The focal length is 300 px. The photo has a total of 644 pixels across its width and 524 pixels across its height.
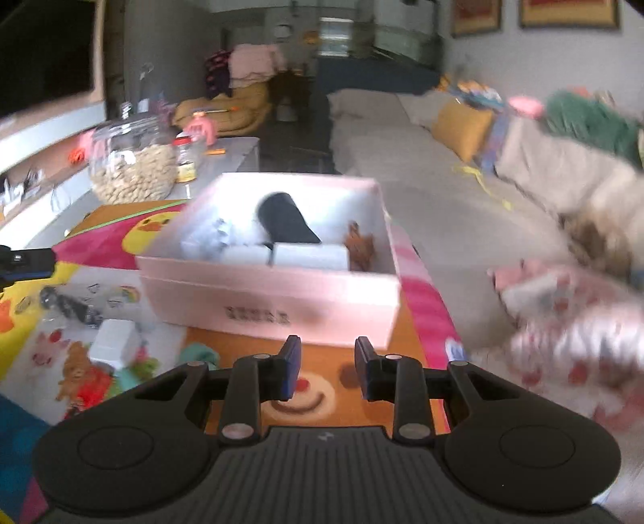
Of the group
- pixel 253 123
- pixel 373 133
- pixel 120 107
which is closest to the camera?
pixel 373 133

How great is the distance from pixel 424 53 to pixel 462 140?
1506 mm

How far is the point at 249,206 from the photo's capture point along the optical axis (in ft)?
1.155

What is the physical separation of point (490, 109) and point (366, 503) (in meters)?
1.354

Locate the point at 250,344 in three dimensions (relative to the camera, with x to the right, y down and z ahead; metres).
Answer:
(-0.058, 0.055, 0.222)

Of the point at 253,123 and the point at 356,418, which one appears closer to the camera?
the point at 356,418

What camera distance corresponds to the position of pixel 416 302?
0.267 meters

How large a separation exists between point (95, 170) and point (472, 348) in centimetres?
92.0

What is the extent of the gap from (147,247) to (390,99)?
6.646ft

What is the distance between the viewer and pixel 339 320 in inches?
8.18

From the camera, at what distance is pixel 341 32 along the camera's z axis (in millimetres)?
1794

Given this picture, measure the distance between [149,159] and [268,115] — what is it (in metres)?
1.508

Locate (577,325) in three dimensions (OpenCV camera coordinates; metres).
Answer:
(0.227, 0.047, 0.198)

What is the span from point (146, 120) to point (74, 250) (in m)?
0.499

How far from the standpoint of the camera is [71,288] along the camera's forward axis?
0.249m

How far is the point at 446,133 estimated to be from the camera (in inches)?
47.74

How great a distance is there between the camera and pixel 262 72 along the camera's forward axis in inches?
78.73

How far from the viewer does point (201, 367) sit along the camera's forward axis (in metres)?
0.085

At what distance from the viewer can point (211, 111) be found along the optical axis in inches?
71.75

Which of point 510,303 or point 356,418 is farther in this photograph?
point 510,303

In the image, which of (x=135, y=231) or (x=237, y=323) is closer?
(x=237, y=323)

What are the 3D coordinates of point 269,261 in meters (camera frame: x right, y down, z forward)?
(-0.051, -0.011, 0.266)

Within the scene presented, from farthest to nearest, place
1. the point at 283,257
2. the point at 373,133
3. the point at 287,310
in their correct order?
the point at 373,133 → the point at 283,257 → the point at 287,310
